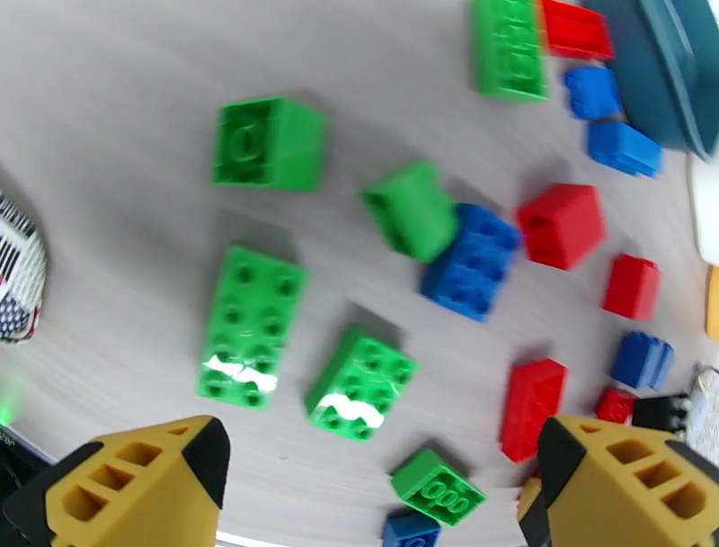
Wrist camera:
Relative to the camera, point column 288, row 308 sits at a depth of 6 inches.
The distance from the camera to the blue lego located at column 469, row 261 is 7 inches.
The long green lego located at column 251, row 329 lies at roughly 5 inches from the camera.
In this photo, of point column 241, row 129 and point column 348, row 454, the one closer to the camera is point column 241, row 129.
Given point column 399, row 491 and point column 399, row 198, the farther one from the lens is point column 399, row 491.
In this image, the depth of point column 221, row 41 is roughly 5 inches.
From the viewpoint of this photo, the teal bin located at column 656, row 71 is 6 inches away.
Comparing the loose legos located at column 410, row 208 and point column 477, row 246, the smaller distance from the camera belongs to the loose legos located at column 410, row 208.
